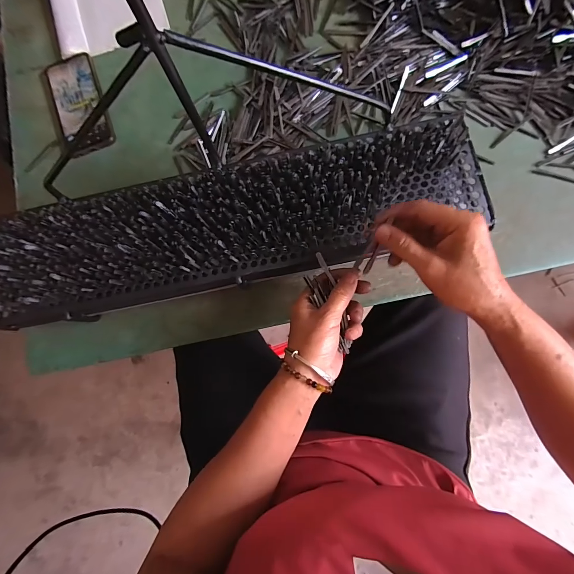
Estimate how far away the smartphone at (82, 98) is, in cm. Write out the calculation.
Edges: (64, 59), (92, 152)
Real span parallel to the image plane: about 14.8 cm
Span in pixels = sqrt((92 - 64)^2 + (152 - 59)^2) = 97 px
Focal length: about 300 px
Distance = focal length * real span / span in pixels = 300 * 14.8 / 97 = 45.8 cm
